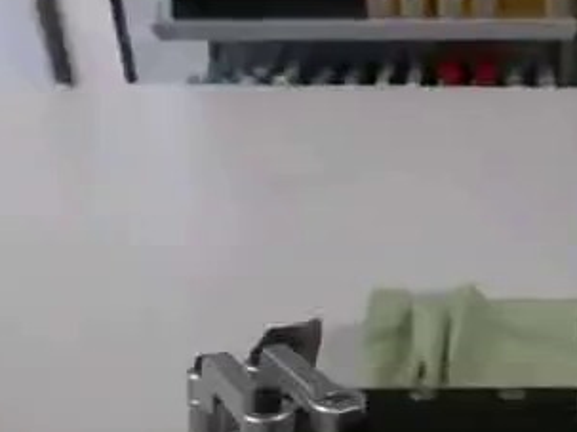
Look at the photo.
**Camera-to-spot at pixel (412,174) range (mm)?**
I'd estimate 436 millimeters.

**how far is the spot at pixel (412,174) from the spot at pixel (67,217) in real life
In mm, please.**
Around 225 millimeters.

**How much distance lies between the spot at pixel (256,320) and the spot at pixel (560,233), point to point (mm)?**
approx 177 millimeters

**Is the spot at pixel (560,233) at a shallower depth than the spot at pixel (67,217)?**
yes

